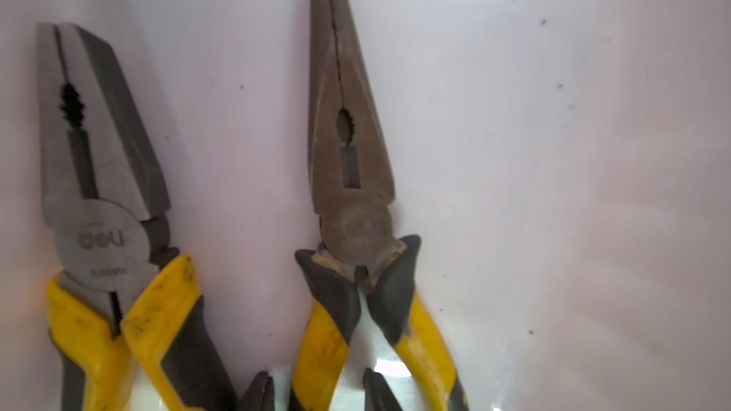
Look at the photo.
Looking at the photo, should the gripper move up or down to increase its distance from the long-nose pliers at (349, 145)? down
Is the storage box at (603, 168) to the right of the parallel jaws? yes
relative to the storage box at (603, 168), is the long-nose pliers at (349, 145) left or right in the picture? left
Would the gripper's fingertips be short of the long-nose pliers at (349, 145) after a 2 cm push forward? no
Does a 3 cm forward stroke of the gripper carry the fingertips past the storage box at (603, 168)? yes
